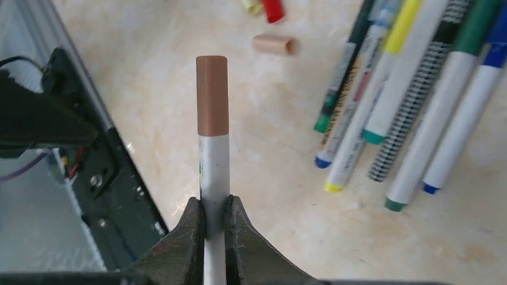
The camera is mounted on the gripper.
Quick check: the brown cap at (211, 64) wider than 2.4 cm?
No.
length the brown cap at (211, 64) please
3.0 cm.
Pick the farther one: the brown cap at (211, 64) or the white pen barrel at (471, 108).
The white pen barrel.
